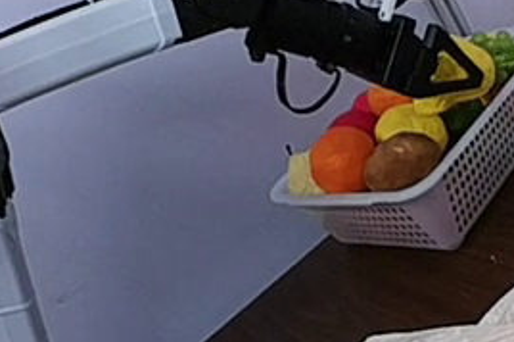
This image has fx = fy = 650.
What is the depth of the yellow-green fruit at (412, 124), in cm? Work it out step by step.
Real size ≈ 6.8 cm
Edges: (381, 121), (445, 129)
Size in pixels = √((445 - 381)² + (129 - 121)²) = 64 px
Distance from the camera = focal length × real size / size in pixels = 650 × 6.8 / 64 = 69.1 cm
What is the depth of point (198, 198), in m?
0.83
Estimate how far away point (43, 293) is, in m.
0.76
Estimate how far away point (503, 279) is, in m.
0.58
